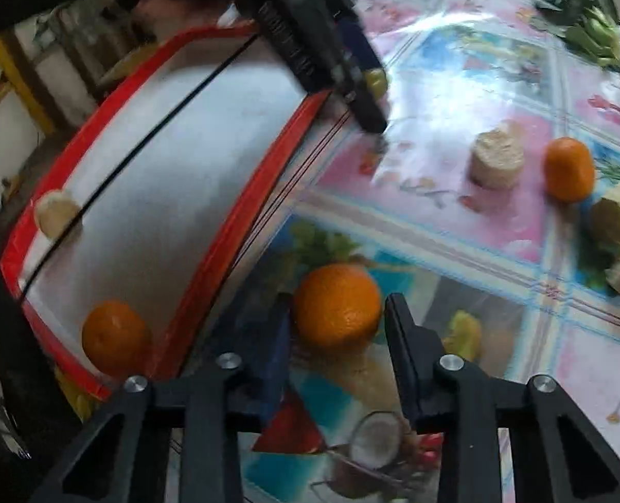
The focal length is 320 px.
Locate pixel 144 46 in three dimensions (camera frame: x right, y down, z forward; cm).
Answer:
(-92.5, -105.9, 126.2)

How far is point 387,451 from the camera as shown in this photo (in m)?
0.104

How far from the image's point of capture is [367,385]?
11.9 cm

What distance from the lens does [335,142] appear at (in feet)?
0.616

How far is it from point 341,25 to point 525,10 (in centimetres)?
32.2

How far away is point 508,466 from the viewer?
0.287 feet

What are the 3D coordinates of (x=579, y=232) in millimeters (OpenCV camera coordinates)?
(144, -7, 125)

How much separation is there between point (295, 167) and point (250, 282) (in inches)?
2.95

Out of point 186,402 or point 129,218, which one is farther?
point 129,218

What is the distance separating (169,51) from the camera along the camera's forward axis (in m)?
0.265

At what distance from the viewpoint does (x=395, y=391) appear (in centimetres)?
11.5

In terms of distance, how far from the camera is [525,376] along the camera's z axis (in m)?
0.103

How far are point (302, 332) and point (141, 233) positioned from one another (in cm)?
13.0

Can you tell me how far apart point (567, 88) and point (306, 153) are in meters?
0.234

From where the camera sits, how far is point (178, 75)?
271 millimetres

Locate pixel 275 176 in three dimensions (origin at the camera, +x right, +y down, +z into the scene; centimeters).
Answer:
(-1.9, -3.9, 16.3)

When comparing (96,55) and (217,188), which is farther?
(96,55)

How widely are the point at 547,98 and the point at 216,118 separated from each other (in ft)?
0.861

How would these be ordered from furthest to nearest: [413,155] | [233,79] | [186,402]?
[233,79] → [413,155] → [186,402]

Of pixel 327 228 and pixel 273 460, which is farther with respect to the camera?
pixel 327 228

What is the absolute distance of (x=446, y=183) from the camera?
15.7 cm

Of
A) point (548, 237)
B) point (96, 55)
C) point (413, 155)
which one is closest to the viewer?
point (548, 237)
